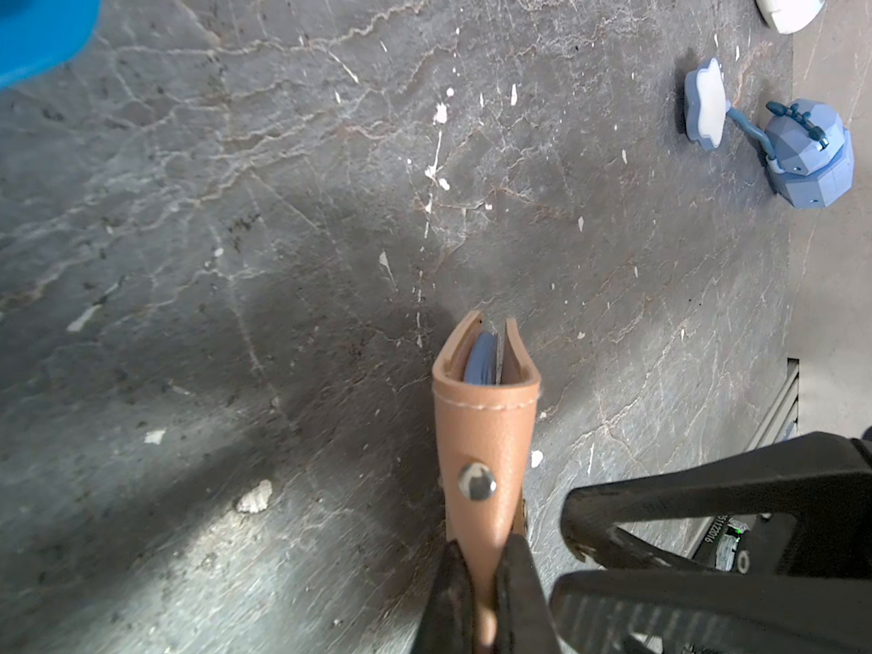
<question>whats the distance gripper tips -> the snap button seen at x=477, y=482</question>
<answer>approximately 26 mm</answer>
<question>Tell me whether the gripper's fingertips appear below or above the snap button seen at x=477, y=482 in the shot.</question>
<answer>below</answer>
